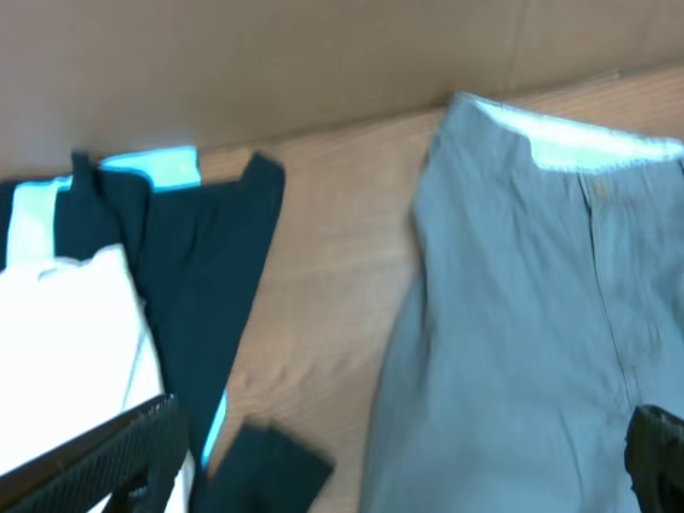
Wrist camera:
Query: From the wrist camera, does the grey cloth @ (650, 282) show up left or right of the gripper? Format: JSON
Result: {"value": "right"}
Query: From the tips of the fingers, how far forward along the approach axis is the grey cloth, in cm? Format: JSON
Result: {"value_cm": 32.8}
